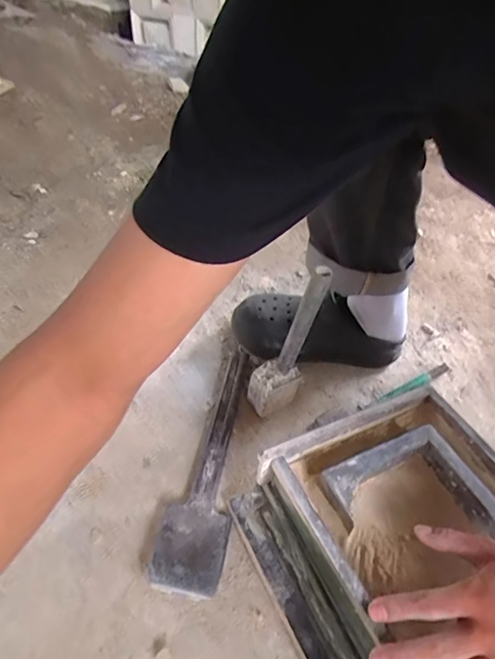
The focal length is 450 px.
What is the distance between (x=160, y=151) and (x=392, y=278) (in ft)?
3.430

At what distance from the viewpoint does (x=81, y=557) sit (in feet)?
1.624

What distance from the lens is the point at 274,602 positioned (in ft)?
1.552

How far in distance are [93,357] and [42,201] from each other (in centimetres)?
93.9

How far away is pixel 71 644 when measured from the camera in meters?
0.446

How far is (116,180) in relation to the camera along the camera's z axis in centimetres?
114.7

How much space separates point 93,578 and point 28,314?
0.434m

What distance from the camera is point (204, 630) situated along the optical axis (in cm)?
45.7

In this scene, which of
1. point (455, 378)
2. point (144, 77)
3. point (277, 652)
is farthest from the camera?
point (144, 77)

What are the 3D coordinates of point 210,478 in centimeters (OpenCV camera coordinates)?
(-4.6, 18.1, 54.9)

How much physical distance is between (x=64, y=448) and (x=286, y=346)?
34.5 centimetres

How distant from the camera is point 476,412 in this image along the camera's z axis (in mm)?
673

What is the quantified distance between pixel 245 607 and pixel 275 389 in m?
0.246

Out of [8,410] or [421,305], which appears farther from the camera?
[421,305]

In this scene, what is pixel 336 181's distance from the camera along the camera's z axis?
25.2cm

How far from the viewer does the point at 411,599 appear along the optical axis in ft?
1.135

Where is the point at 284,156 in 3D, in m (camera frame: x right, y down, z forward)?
(0.019, -0.088, 0.229)

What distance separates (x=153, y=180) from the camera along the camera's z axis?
0.239 meters

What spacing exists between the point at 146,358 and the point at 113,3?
2733 millimetres

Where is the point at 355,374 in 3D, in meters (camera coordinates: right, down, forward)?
(0.169, 0.070, 0.712)

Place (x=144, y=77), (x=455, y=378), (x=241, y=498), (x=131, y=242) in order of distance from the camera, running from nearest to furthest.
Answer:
(x=131, y=242)
(x=241, y=498)
(x=455, y=378)
(x=144, y=77)

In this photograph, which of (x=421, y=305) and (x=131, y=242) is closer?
(x=131, y=242)

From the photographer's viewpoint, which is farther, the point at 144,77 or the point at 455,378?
the point at 144,77
